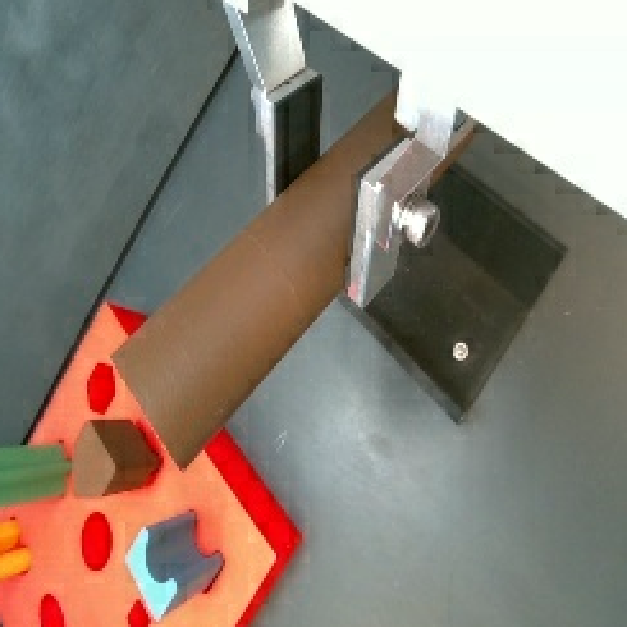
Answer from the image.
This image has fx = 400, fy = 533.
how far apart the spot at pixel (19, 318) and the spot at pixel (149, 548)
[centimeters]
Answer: 26.9 cm
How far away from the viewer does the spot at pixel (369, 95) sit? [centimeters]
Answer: 34.9 cm
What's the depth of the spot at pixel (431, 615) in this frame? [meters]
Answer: 0.279 m
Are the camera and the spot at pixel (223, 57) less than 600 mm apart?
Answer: yep
